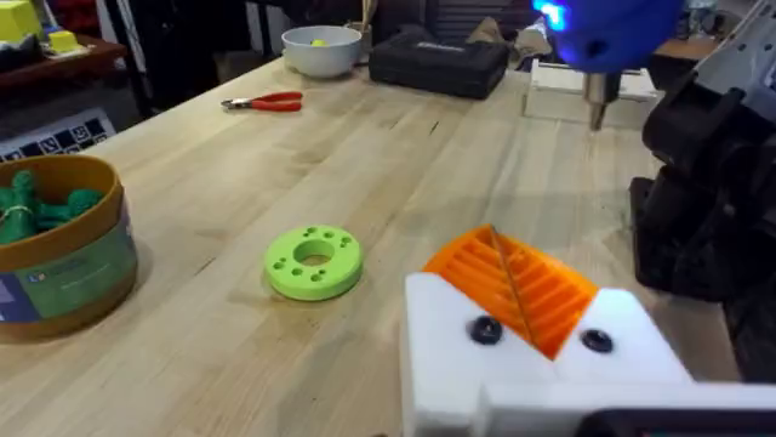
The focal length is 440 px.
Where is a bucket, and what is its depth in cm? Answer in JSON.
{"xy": [58, 262], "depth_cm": 31.4}
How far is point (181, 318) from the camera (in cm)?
36.9
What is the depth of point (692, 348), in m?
0.354
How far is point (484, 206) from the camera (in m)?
0.510
